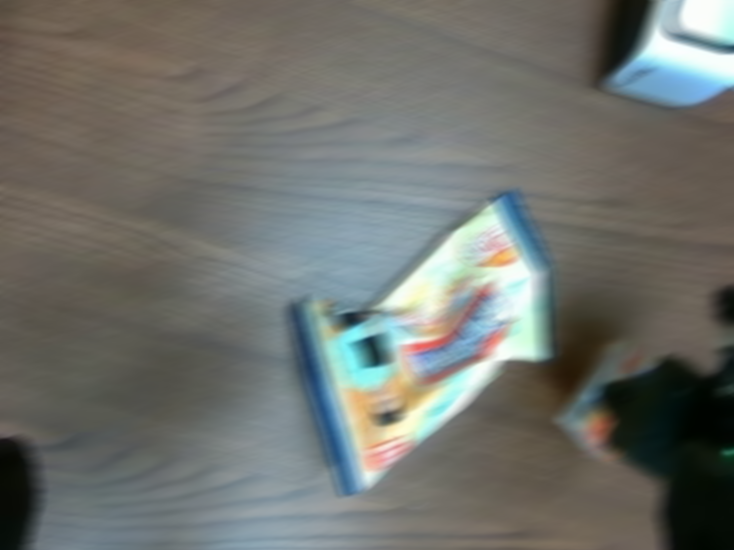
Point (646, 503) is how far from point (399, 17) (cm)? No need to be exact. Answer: 45 cm
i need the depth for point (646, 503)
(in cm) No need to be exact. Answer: 51 cm
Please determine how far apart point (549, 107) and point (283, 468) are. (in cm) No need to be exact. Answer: 36 cm
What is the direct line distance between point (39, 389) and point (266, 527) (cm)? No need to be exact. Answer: 19 cm
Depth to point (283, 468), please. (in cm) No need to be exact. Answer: 45 cm
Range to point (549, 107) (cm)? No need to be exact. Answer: 50 cm
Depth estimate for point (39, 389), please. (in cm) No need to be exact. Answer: 41 cm
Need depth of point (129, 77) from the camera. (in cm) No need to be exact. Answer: 43 cm
